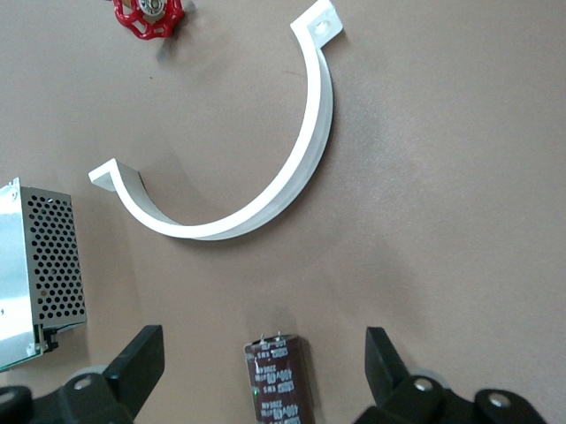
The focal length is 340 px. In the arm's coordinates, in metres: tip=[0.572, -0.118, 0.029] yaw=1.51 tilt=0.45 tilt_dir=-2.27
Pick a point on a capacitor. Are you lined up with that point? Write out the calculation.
Capacitor: pixel (281, 397)
Going straight down, the gripper lands at: (271, 342)
Offset right in the picture ≈ 0.006 m
Offset up in the picture ≈ -0.025 m
Picture right, in the arm's axes = (cos(yaw), sin(yaw)) = (cos(1.51), sin(1.51)) = (0.061, 0.998)
Picture up, in the arm's axes = (-sin(yaw), cos(yaw)) = (-0.998, 0.061)
Move = offset right · picture right + offset up · picture up = 0.006 · (0.061, 0.998) + (-0.025) · (-0.998, 0.061) = (0.025, 0.004) m
Goal = tip + move = (0.572, -0.118) + (0.025, 0.004) = (0.597, -0.114) m
Length of the move = √(0.025² + 0.004²) = 0.025 m
Lined up (within 0.02 m)? 0.025 ≥ 0.02, so no
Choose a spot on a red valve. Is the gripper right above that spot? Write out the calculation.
Red valve: pixel (152, 18)
Going straight down, the gripper lands at: (271, 342)
Offset right in the picture ≈ -0.091 m
Offset up in the picture ≈ 0.218 m
Picture right, in the arm's axes = (cos(yaw), sin(yaw)) = (cos(1.51), sin(1.51)) = (0.061, 0.998)
Picture up, in the arm's axes = (-sin(yaw), cos(yaw)) = (-0.998, 0.061)
Move = offset right · picture right + offset up · picture up = -0.091 · (0.061, 0.998) + 0.218 · (-0.998, 0.061) = (-0.223, -0.078) m
Goal = tip + move = (0.572, -0.118) + (-0.223, -0.078) = (0.349, -0.196) m
Length of the move = √((-0.223)² + (-0.078)²) = 0.236 m
Lined up (within 0.02 m)? 0.236 ≥ 0.02, so no
